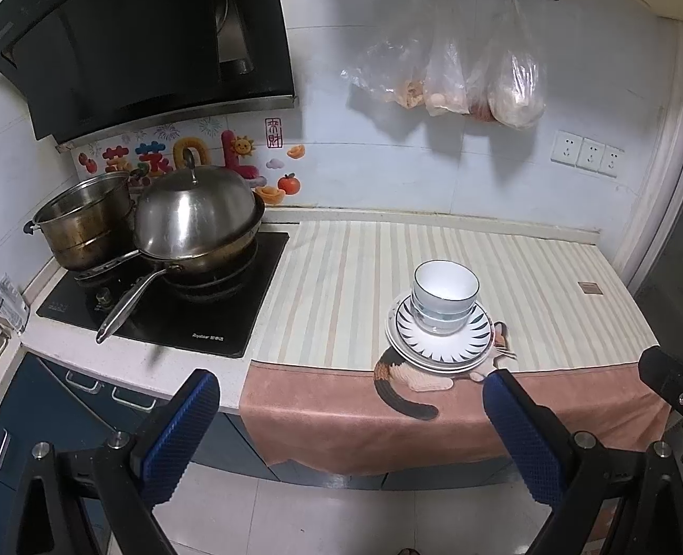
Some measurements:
In this image, the depth of pixel x=278, y=500 is roughly 99 centimeters.
In the comparison between pixel x=261, y=37 and pixel x=209, y=140, the closer to the camera is pixel x=261, y=37.
Seen from the camera, pixel x=555, y=159 lies at a depth of 65 centimeters.
From the lens, pixel x=307, y=27 is about 56 centimeters away.
The depth of pixel x=349, y=296 is 67 centimeters.
